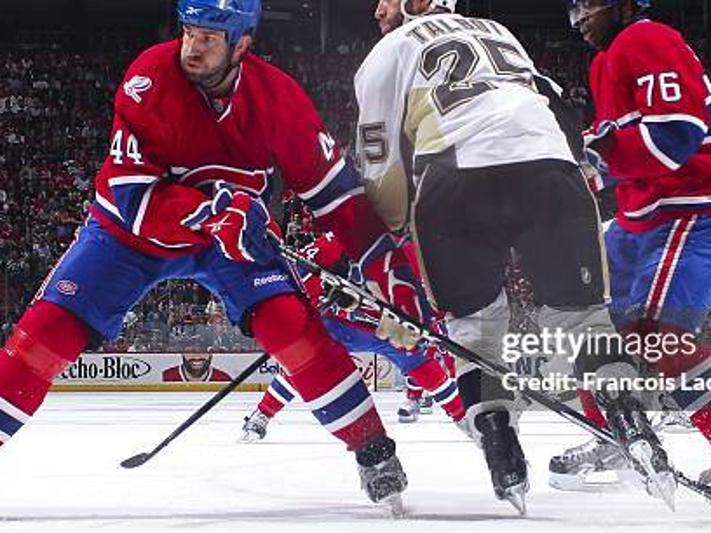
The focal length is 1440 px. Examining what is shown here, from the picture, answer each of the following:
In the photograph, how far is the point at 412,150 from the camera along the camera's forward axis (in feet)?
12.0

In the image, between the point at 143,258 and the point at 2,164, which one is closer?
the point at 143,258

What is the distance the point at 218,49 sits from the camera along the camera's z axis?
143 inches

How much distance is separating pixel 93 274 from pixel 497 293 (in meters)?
1.03

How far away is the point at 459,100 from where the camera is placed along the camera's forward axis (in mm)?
3555

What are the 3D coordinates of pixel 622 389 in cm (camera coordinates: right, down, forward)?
(66, 30, 353)

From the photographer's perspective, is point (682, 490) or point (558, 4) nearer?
point (682, 490)

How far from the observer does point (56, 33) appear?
22.0 metres

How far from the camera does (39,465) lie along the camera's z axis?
517 cm

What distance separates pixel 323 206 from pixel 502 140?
55 cm

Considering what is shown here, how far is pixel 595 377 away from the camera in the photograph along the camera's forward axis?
11.8 feet

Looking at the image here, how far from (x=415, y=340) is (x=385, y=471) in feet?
1.19

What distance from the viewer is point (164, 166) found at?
3.67 meters

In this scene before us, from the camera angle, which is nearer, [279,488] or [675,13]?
[279,488]

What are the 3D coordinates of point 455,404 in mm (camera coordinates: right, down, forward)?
(385, 532, 5539)

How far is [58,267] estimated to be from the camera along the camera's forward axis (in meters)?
3.75

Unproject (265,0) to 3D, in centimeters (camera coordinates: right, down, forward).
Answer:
(-138, -408, 2209)

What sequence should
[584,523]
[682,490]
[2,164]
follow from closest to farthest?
[584,523], [682,490], [2,164]

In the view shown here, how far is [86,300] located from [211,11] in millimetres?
799

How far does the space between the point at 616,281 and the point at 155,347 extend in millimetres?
9879

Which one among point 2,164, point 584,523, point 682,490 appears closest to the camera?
point 584,523

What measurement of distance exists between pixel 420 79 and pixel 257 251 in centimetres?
59

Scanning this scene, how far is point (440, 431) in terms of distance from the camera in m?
7.29
